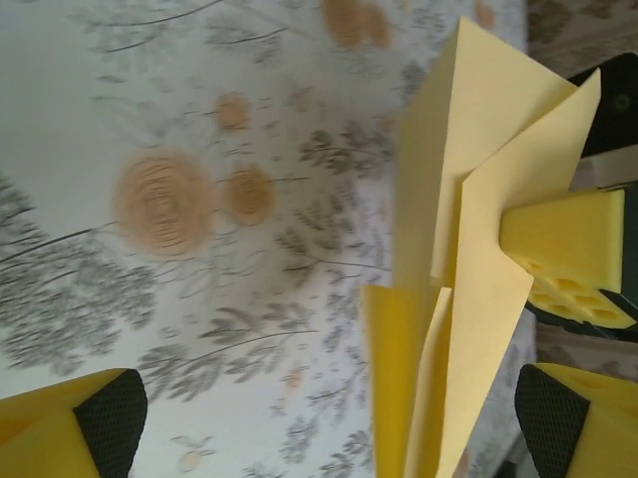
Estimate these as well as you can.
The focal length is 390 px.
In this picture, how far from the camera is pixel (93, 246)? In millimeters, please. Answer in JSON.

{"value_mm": 134}

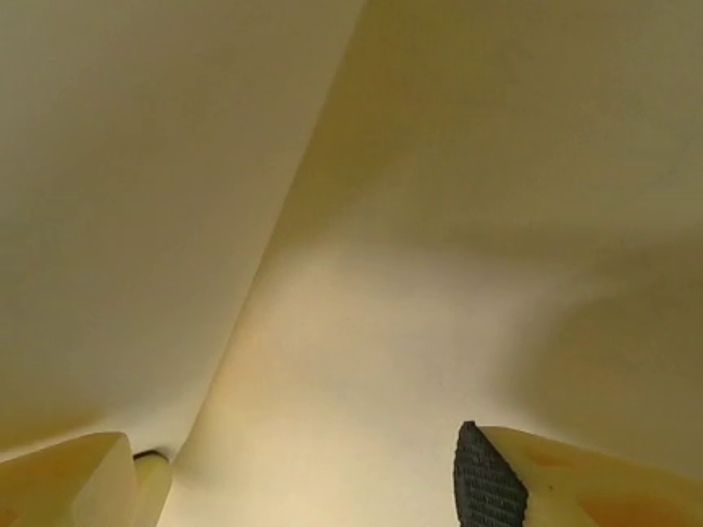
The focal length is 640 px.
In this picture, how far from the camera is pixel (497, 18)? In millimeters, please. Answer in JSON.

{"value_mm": 90}

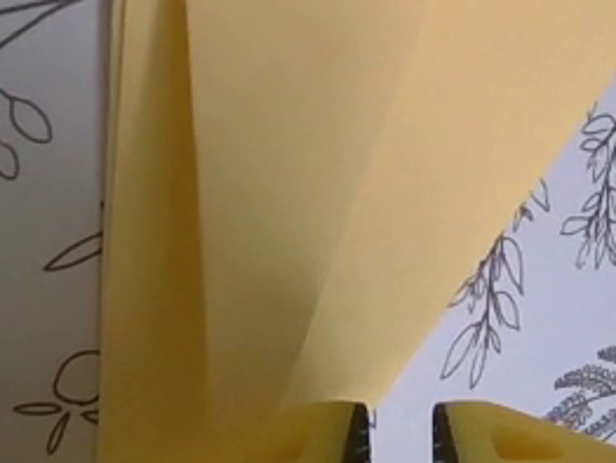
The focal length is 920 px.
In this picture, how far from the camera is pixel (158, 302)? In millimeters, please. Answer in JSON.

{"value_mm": 95}

